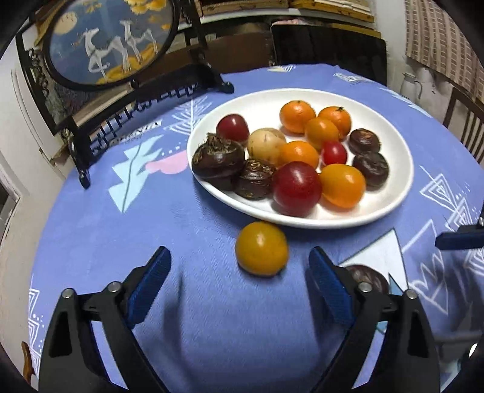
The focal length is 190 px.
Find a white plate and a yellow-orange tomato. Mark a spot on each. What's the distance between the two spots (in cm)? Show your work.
White plate: pixel (390, 208), depth ≈ 10.0 cm
Yellow-orange tomato: pixel (261, 248), depth ≈ 11.0 cm
Offset across the image ≈ 9.7 cm
Depth offset = 11.0 − 10.0 = 1.0 cm
Distance = √(offset across the image² + depth offset²) = √(9.7² + 1.0²) = 9.8 cm
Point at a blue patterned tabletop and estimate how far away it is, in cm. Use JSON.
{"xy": [197, 317], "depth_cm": 11.2}
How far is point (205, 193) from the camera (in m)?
0.19
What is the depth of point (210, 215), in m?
0.17
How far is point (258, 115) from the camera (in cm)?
25.6
